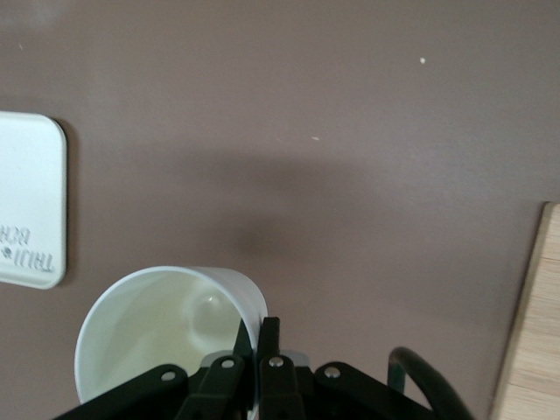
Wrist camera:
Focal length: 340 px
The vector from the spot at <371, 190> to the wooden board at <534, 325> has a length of 20.2 centimeters.
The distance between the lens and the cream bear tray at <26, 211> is 43.6 centimeters.
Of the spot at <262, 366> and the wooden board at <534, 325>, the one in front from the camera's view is the spot at <262, 366>.
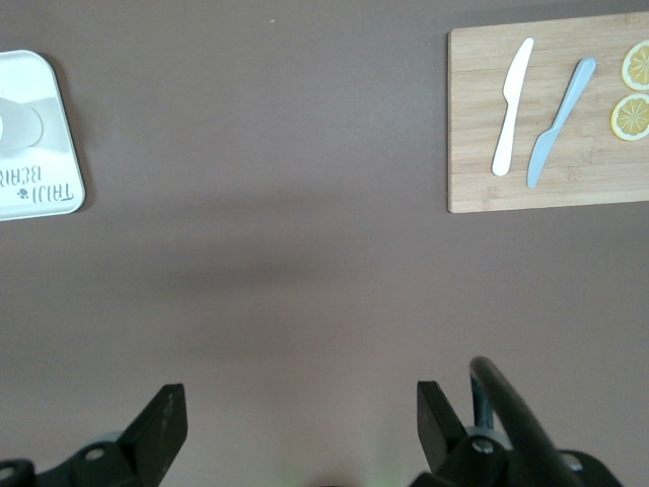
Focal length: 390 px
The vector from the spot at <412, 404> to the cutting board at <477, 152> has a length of 40.7 centimeters.
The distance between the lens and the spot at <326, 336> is 61.5 centimeters.
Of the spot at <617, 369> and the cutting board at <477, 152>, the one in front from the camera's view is the cutting board at <477, 152>.
